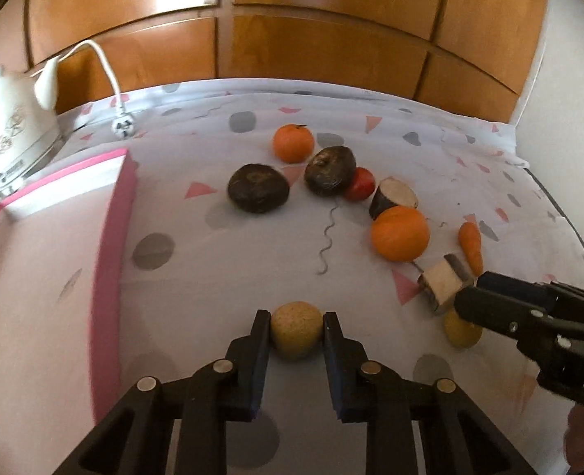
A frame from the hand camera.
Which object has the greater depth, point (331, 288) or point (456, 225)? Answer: Point (456, 225).
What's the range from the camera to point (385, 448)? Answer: 41 mm.
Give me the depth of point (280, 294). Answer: 137 mm.
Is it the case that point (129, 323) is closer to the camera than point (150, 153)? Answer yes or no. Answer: Yes.
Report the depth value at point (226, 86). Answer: 335 mm.
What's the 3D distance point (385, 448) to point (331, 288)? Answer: 104 mm.
